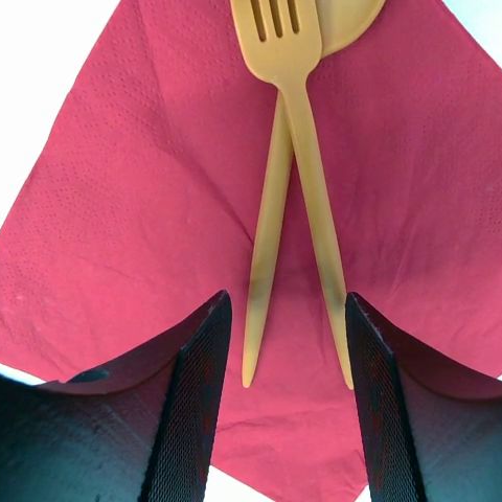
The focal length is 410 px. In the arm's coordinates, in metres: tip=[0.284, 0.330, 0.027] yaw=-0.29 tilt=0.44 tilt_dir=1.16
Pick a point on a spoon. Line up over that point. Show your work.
Spoon: pixel (264, 250)
Where the gripper would land: (284, 286)
Offset right in the picture ≈ -0.007 m
Offset up in the picture ≈ 0.018 m
Picture right, in the arm's axes = (cos(yaw), sin(yaw)) = (cos(-0.29), sin(-0.29)) = (0.958, -0.286)
Picture up, in the arm's axes = (-sin(yaw), cos(yaw)) = (0.286, 0.958)
Move = offset right × picture right + offset up × picture up = -0.007 × (0.958, -0.286) + 0.018 × (0.286, 0.958) = (-0.002, 0.019) m
New position = tip + move = (0.284, 0.330) + (-0.002, 0.019) = (0.282, 0.349) m
Length of the move = √((-0.002)² + 0.019²) = 0.019 m
Lined up before the move (within 0.02 m)? 0.019 < 0.02, so yes
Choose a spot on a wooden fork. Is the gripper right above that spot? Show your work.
Wooden fork: pixel (317, 231)
Where the gripper would land: (284, 286)
Offset right in the picture ≈ 0.011 m
Offset up in the picture ≈ 0.027 m
Picture right, in the arm's axes = (cos(yaw), sin(yaw)) = (cos(-0.29), sin(-0.29)) = (0.958, -0.286)
Picture up, in the arm's axes = (-sin(yaw), cos(yaw)) = (0.286, 0.958)
Move = offset right × picture right + offset up × picture up = 0.011 × (0.958, -0.286) + 0.027 × (0.286, 0.958) = (0.018, 0.023) m
New position = tip + move = (0.284, 0.330) + (0.018, 0.023) = (0.302, 0.353) m
Length of the move = √(0.018² + 0.023²) = 0.029 m
Lined up (within 0.02 m)? 0.029 ≥ 0.02, so no
